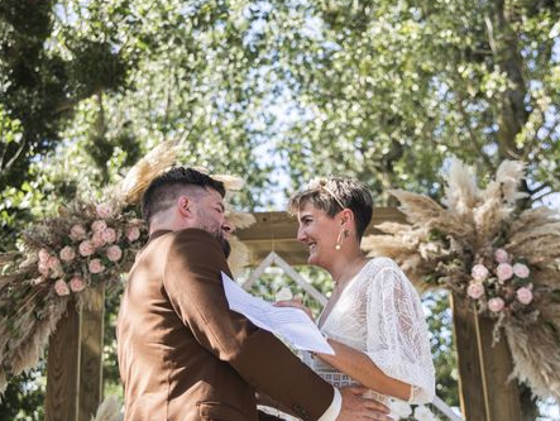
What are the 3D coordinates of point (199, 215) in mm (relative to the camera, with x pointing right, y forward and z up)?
(-259, 2649, -16)

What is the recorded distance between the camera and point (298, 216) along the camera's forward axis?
9.77ft

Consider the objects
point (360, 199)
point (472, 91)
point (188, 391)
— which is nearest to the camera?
point (188, 391)

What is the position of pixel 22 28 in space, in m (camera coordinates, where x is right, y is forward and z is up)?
(-2.33, 7.42, 1.64)

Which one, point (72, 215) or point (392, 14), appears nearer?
point (72, 215)

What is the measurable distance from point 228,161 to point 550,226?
583 centimetres

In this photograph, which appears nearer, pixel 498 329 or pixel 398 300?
pixel 398 300

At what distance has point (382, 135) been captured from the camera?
8.96 metres

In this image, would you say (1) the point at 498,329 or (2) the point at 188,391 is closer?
(2) the point at 188,391

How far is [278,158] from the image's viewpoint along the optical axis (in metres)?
10.4

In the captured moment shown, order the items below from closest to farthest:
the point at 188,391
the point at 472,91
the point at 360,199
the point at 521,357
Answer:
1. the point at 188,391
2. the point at 360,199
3. the point at 521,357
4. the point at 472,91

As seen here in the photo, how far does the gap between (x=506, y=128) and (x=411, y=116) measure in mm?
1044

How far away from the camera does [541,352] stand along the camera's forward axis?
14.4ft

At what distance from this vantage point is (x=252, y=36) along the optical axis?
31.3 feet

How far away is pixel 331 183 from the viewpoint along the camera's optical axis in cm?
296

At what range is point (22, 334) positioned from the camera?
436 centimetres

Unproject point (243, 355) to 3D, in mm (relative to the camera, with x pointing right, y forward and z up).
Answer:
(-99, 2241, -392)

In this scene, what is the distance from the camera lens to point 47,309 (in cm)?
447

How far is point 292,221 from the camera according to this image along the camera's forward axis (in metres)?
4.80

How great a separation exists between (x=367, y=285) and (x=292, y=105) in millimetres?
7499

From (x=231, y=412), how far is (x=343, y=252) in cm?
81

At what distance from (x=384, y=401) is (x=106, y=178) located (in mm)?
5789

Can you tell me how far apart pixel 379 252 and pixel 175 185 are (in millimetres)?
2201
